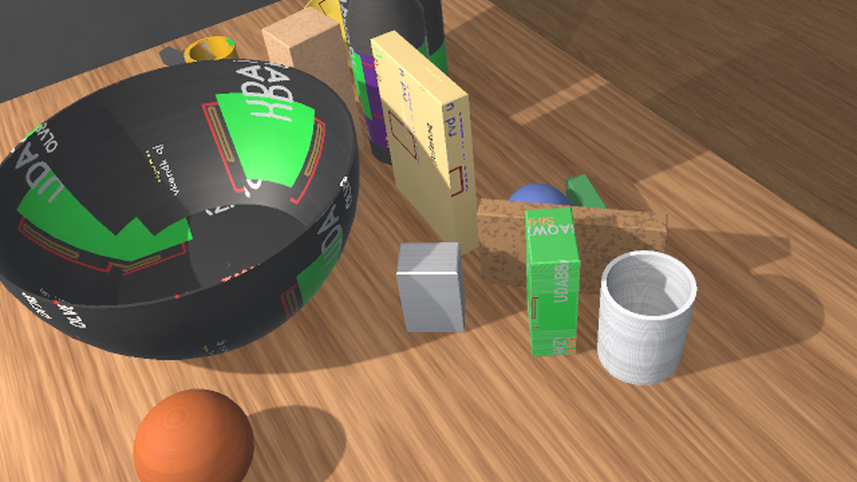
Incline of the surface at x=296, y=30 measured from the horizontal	0°
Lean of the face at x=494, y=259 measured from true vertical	0°
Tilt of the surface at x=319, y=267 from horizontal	74°
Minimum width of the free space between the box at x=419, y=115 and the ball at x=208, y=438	16.5 centimeters
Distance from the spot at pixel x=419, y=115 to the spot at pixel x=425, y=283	9.7 centimeters
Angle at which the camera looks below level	45°
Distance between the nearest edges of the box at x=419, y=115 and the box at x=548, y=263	5.6 centimeters
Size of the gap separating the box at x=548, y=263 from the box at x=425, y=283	3.6 centimeters
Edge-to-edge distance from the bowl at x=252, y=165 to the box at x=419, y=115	3.1 centimeters
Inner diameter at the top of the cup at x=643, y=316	4.1 centimeters
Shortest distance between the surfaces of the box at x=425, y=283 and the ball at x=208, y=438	10.3 centimeters
